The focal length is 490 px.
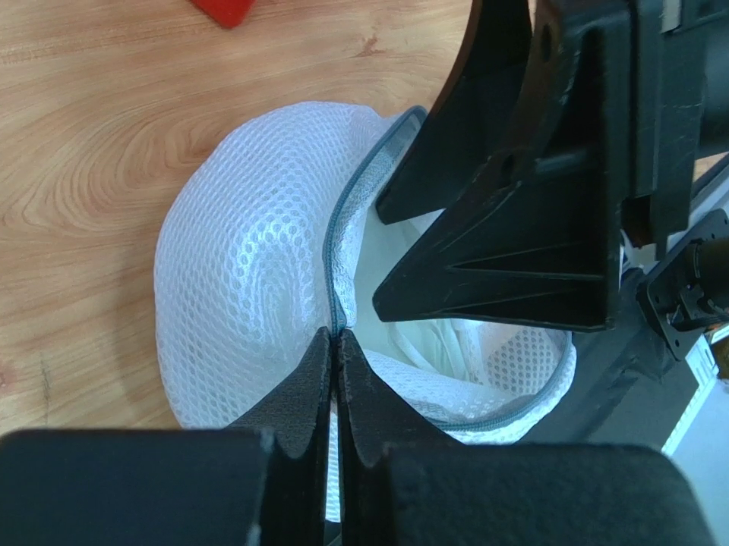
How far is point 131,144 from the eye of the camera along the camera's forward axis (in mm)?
212

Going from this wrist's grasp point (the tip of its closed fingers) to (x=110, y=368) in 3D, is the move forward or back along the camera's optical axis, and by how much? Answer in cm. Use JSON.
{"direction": "forward", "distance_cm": 4.1}

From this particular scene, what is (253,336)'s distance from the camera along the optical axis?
0.153 m

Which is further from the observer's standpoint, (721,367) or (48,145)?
(721,367)

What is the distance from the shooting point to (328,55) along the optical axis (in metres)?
0.284

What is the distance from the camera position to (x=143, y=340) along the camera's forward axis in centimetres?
19.8

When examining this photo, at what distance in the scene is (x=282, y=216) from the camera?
6.16 inches

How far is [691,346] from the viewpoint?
1.406 feet

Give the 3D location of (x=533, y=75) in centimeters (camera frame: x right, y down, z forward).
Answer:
(3.9, -4.6, 11.7)

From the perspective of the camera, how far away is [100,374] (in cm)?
18.7

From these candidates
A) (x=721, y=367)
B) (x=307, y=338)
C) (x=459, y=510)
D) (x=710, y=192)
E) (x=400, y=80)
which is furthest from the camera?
(x=710, y=192)

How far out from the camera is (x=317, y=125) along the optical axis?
0.183 metres

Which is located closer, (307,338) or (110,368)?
(307,338)

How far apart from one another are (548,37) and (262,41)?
0.636 feet

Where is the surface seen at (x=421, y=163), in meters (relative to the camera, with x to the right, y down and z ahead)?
(0.023, -0.046, 0.208)

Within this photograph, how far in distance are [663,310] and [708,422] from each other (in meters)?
0.110

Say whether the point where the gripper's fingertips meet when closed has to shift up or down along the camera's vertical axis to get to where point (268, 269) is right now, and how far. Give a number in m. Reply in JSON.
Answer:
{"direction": "up", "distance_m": 0.021}

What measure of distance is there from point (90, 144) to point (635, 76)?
19.8 centimetres

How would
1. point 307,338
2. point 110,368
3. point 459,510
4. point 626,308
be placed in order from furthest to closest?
point 626,308, point 110,368, point 307,338, point 459,510

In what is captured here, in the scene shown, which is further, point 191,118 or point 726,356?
point 726,356

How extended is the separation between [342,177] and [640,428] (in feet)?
1.060

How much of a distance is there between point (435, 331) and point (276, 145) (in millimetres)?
114

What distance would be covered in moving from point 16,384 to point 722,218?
0.599 meters

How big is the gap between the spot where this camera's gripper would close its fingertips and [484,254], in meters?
0.055

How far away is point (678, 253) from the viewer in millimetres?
438

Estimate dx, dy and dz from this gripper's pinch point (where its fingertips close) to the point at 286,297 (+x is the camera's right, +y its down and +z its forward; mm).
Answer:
(-15, -13, 4)

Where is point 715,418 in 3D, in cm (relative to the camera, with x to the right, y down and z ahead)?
(30.2, 12.6, 43.7)
